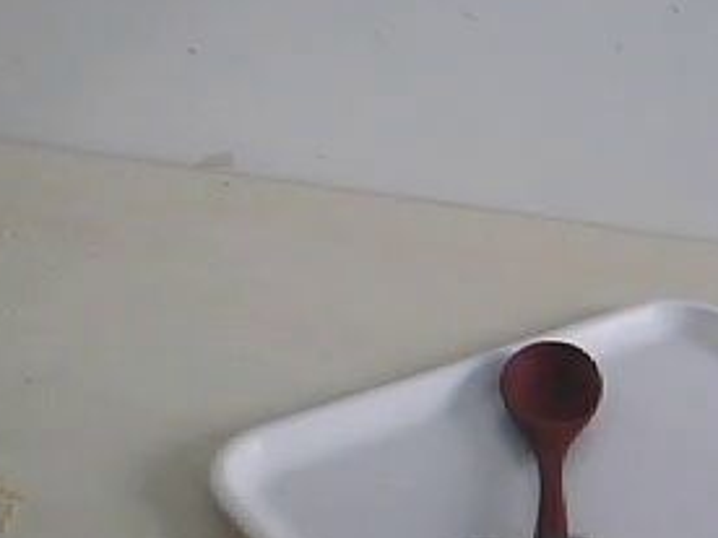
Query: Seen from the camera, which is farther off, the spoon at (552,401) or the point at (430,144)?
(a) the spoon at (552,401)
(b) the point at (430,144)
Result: (b)
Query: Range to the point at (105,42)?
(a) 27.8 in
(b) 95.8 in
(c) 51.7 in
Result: (a)
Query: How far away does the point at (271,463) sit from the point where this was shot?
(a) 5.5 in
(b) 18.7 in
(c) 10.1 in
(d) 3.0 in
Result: (b)
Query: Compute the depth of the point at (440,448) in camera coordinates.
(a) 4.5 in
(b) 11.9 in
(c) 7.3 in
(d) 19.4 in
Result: (d)
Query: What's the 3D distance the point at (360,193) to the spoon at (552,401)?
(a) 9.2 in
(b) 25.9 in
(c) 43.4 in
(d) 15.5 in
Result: (a)
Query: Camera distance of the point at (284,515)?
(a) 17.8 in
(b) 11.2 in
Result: (a)
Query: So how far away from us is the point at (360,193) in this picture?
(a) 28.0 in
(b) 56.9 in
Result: (a)
